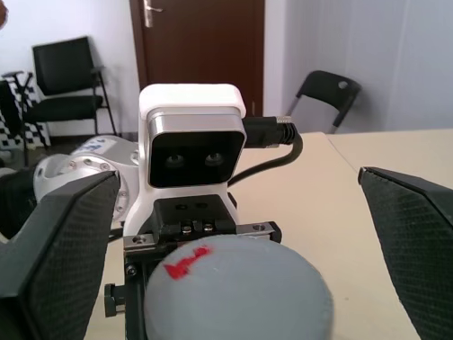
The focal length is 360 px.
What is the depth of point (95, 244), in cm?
8.2
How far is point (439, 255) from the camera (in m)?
0.068
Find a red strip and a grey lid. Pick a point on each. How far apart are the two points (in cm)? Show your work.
Red strip: pixel (180, 270), depth ≈ 8.8 cm
Grey lid: pixel (244, 303), depth ≈ 7.9 cm
Offset across the image ≈ 1.6 cm
Depth offset = 8.8 - 7.9 = 0.9 cm
Straight-line distance = √(offset across the image² + depth offset²) = √(1.6² + 0.9²) = 1.8 cm
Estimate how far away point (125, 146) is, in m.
0.259
